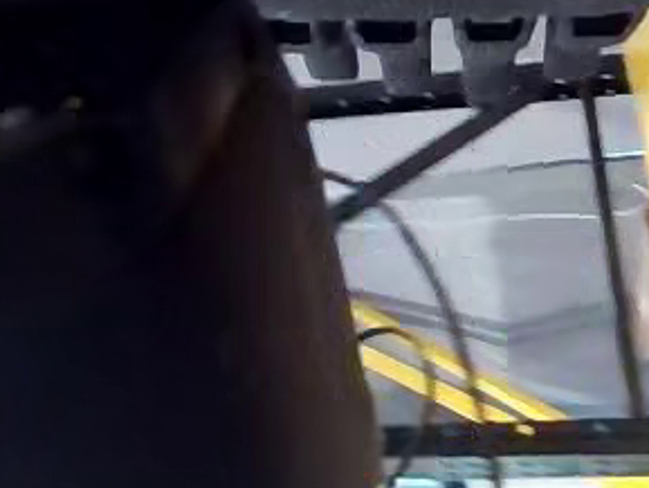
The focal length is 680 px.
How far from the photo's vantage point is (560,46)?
118mm

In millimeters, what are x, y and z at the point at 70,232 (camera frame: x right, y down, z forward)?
(-17, -1, 49)

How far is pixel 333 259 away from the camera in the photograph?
0.08m

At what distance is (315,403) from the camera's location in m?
0.06

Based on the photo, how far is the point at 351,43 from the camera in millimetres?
125

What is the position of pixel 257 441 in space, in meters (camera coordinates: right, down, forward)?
(-0.005, 0.016, 0.058)

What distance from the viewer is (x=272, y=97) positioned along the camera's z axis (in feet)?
0.20

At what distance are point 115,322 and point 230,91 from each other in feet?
0.07

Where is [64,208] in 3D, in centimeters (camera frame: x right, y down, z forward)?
(-1.8, -0.3, 4.8)

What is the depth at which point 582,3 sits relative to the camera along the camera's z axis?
0.08 m

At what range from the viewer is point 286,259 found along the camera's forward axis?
0.206 ft

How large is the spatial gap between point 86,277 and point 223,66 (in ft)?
0.07

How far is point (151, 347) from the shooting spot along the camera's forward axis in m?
0.05

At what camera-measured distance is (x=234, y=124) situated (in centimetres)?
5.7

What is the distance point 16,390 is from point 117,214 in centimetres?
1.4
